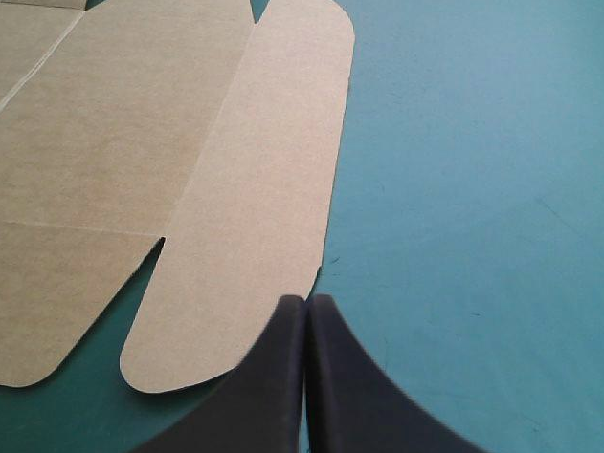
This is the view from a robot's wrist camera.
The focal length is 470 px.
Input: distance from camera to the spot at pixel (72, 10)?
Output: Approximately 486 millimetres.
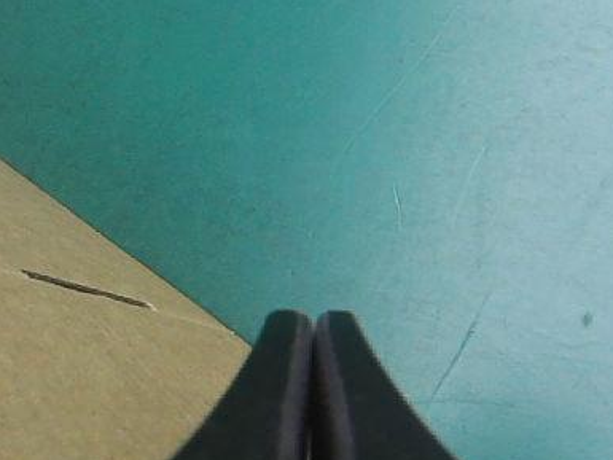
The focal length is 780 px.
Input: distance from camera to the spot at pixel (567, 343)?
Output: Approximately 245 millimetres.
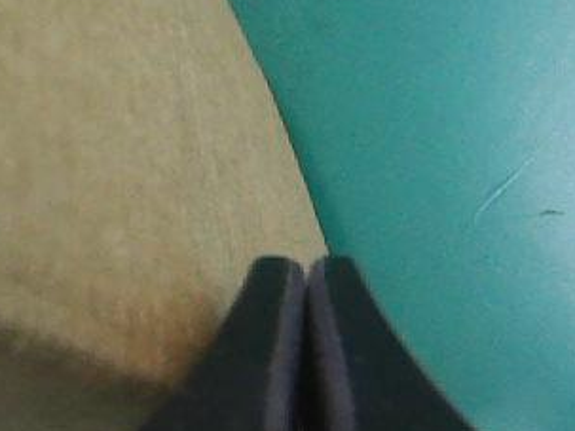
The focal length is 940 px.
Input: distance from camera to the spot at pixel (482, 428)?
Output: Approximately 227 millimetres.
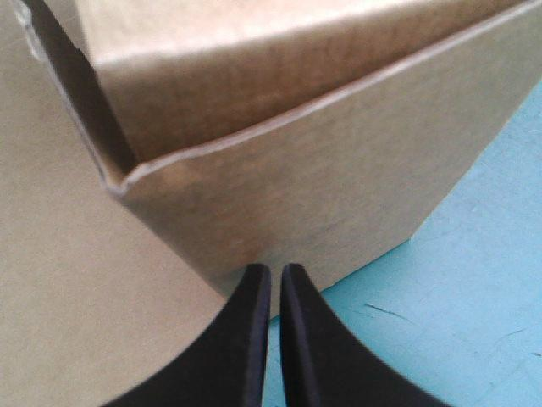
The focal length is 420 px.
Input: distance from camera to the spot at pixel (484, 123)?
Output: Approximately 129 millimetres.
